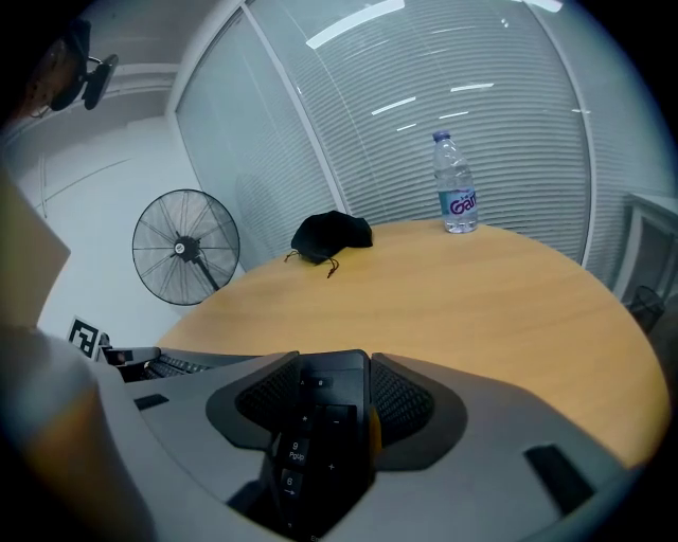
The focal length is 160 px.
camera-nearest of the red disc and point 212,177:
not in view
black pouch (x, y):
331,233
